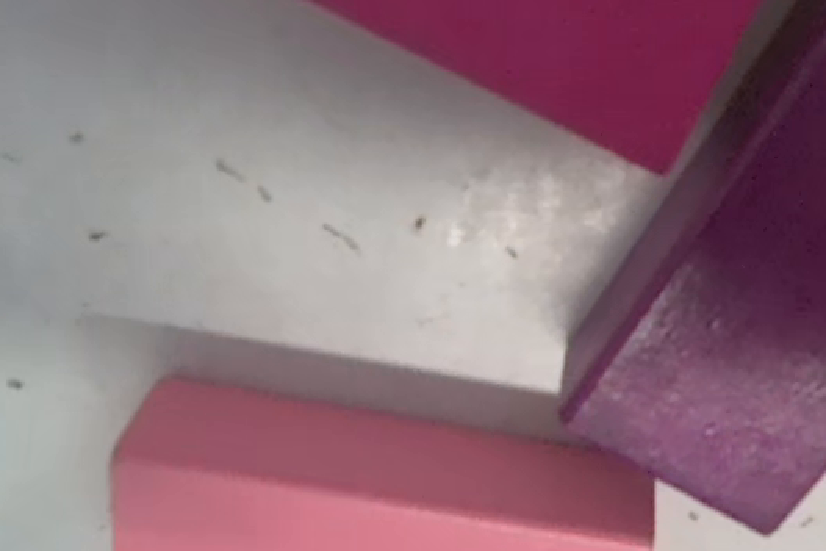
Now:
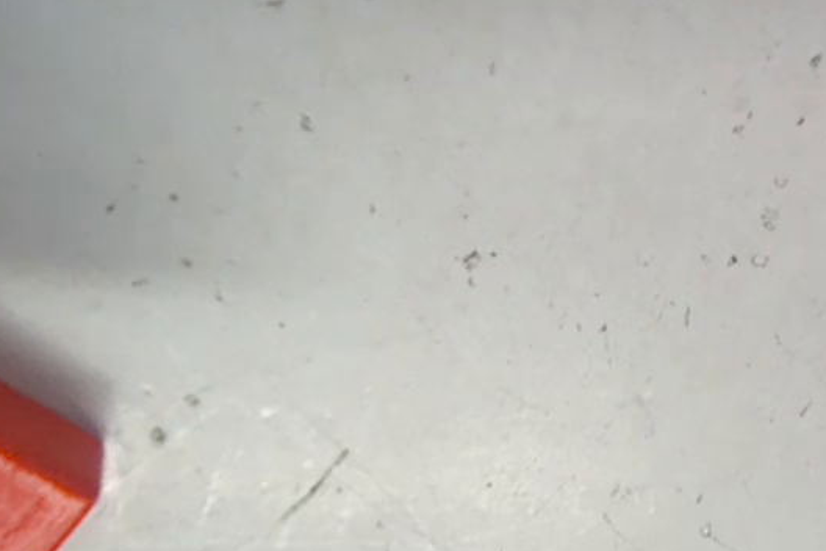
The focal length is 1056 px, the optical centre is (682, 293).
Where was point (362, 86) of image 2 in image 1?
out of view
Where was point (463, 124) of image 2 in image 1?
out of view
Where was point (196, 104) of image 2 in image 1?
out of view
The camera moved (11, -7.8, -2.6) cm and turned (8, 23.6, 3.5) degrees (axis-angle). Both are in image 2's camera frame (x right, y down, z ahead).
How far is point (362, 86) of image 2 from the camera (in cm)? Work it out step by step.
Match in image 1: out of view, so can't triangulate
Depth by eye: about 13.9 cm
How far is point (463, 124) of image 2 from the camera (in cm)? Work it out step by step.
Match in image 1: out of view, so can't triangulate
Depth by eye: about 14.7 cm
